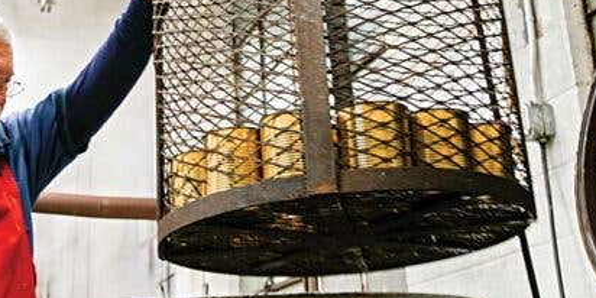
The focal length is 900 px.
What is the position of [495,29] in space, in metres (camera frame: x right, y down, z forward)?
(0.57, -0.35, 2.64)

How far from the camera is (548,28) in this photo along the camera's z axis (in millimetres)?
2413

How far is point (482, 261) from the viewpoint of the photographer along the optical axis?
248 centimetres

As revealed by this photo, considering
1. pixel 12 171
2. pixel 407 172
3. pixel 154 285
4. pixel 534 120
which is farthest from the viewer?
pixel 154 285

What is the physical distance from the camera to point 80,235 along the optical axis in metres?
6.57

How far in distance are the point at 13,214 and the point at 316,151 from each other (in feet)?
2.58

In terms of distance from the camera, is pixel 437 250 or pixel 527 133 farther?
pixel 527 133

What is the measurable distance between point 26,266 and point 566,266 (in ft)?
4.19

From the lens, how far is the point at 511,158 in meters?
1.42

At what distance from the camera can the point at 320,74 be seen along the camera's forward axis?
126cm

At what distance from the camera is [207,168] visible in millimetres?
1399

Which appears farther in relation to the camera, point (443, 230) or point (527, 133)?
point (527, 133)

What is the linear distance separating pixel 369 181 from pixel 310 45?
0.21m

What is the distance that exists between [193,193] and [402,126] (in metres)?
0.36

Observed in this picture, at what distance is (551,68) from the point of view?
7.83 feet

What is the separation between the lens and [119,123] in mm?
5617

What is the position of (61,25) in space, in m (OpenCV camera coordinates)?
(-1.41, -0.74, 5.28)

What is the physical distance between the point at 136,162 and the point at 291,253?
153 inches

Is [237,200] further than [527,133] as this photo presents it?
No

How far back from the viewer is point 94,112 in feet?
6.75

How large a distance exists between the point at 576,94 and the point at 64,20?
144 inches

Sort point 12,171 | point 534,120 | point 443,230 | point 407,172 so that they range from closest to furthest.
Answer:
point 407,172
point 443,230
point 12,171
point 534,120

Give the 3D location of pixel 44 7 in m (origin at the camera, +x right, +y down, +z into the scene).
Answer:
(-1.42, -0.78, 4.92)
